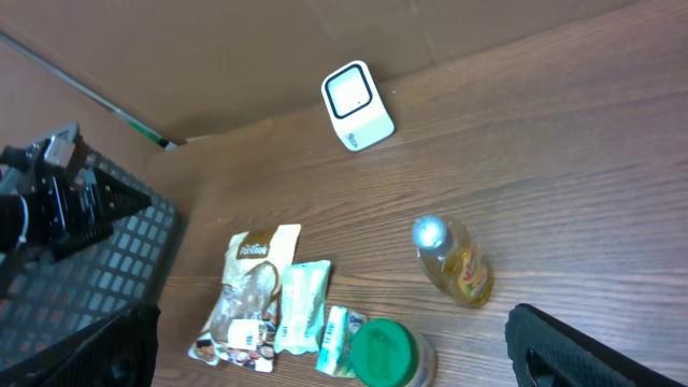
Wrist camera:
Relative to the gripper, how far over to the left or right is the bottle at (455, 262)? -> 3.9 inches to the right
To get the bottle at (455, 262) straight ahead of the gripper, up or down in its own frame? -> down
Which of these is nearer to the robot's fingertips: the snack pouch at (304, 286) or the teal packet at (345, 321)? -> the teal packet
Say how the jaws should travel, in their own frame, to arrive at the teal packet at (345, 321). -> 0.2 inches to the right, 9.5 inches down, 9.4 inches forward
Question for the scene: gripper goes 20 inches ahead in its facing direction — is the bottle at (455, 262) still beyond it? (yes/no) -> no
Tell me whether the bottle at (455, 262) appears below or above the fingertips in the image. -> above
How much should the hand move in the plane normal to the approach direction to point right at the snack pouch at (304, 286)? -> 2.1 inches to the left, 10.1 inches down
